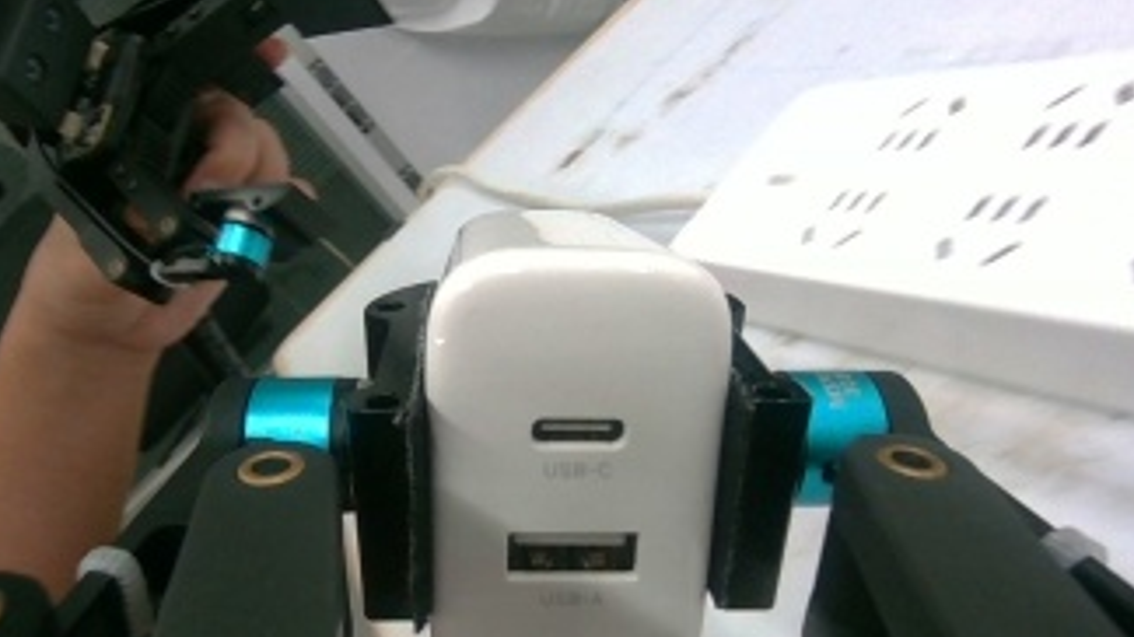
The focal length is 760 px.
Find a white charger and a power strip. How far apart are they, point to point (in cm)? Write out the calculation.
White charger: pixel (582, 323), depth ≈ 8.4 cm
Power strip: pixel (964, 222), depth ≈ 18.6 cm
Difference across the image ≈ 11.2 cm
Depth difference = 18.6 - 8.4 = 10.2 cm
Distance = √(difference across the image² + depth difference²) = √(11.2² + 10.2²) = 15.1 cm
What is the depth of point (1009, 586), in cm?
6.1
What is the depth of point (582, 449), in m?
0.088
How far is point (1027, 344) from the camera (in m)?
0.167
